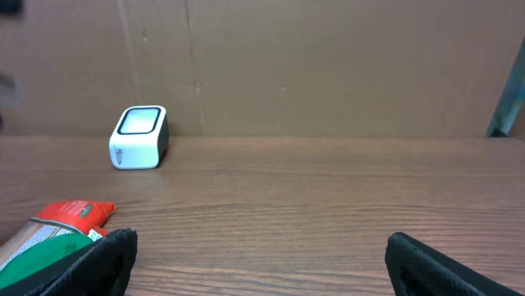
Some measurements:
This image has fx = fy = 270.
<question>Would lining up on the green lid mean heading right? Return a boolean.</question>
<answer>false</answer>
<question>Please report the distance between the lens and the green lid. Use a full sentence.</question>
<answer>Seen from the camera, the green lid lies at a depth of 9 inches.</answer>
